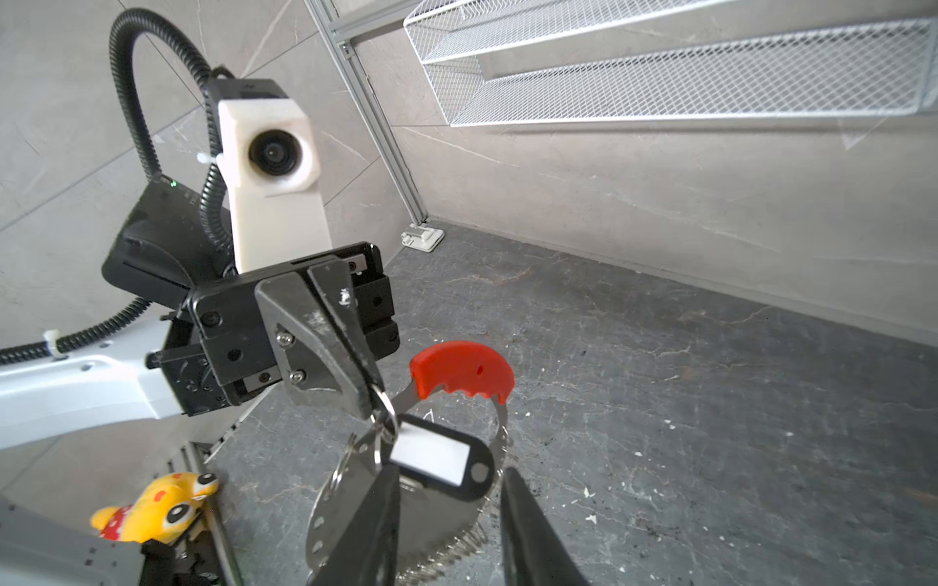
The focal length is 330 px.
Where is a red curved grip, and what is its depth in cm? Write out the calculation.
Pixel: (467, 367)
Edge pixels: (461, 390), (464, 340)
Apparent span = √((464 - 461)² + (390 - 340)²) = 50 px
True span ≈ 2.1 cm
Depth = focal length × true span / apparent span = 330 × 2.1 / 50 = 13.9 cm
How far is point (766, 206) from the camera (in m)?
0.394
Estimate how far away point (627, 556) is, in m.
0.342
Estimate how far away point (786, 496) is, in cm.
32.8
